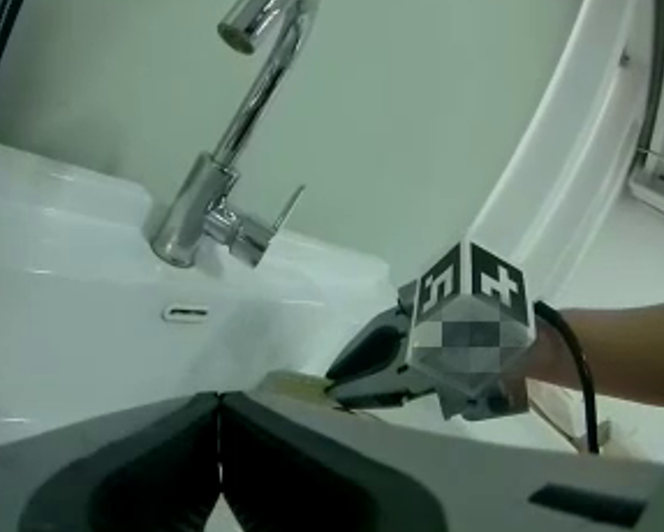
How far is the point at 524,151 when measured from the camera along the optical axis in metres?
1.381

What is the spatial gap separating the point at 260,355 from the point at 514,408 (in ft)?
0.876

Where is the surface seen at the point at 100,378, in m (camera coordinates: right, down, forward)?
(-0.192, 0.105, 0.253)

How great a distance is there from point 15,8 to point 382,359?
54.9cm

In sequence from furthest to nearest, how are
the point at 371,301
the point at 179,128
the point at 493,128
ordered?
the point at 493,128 > the point at 371,301 > the point at 179,128

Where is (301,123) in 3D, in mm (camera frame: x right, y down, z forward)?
(-44, -252, 597)

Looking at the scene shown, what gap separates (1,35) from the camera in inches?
8.54

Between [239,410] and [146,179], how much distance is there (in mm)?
455

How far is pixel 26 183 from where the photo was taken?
0.699ft

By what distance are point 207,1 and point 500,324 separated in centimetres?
48.6

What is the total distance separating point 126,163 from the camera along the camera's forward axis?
16.08 inches

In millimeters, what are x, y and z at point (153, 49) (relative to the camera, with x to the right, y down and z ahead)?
(-212, -281, 355)

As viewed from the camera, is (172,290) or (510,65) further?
(510,65)

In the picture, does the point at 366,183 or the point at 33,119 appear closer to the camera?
the point at 33,119

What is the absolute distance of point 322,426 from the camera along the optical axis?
0.299 ft

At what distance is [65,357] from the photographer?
0.221 meters

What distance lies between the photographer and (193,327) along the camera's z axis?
1.032 feet

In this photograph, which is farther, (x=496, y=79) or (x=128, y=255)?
(x=496, y=79)

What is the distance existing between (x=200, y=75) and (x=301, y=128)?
0.223 meters

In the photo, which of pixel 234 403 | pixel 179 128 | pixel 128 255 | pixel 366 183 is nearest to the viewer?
pixel 234 403

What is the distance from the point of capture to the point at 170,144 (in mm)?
442

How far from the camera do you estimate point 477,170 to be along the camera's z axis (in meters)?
1.202

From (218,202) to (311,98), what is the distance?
36.9cm
